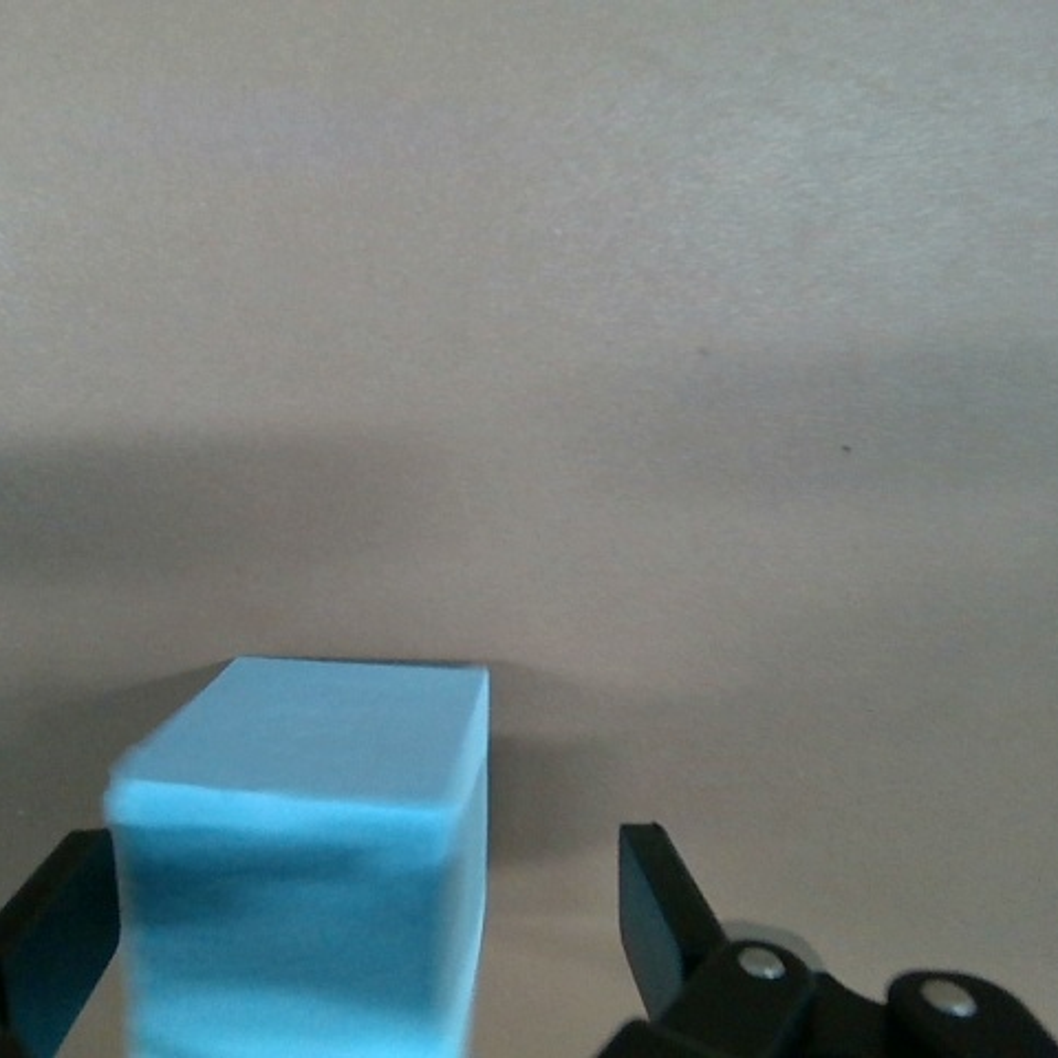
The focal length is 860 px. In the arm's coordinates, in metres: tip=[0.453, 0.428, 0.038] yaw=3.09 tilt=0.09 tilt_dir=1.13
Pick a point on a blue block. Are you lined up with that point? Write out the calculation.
Blue block: pixel (311, 772)
Spot straight below the gripper: (370, 842)
Error right in the picture ~ -0.006 m
Error up in the picture ~ 0.027 m
Picture right, in the arm's axes = (cos(yaw), sin(yaw)) = (cos(3.09), sin(3.09)) = (-0.999, 0.052)
Picture up, in the arm's axes = (-sin(yaw), cos(yaw)) = (-0.052, -0.999)
Move = error right * picture right + error up * picture up = -0.006 * (-0.999, 0.052) + 0.027 * (-0.052, -0.999) = (0.005, -0.027) m
New position = tip + move = (0.453, 0.428) + (0.005, -0.027) = (0.458, 0.401) m
Distance to move = sqrt(0.005**2 + (-0.027)**2) = 0.027 m
Lined up (within 0.02 m)? 0.027 >= 0.02, so no
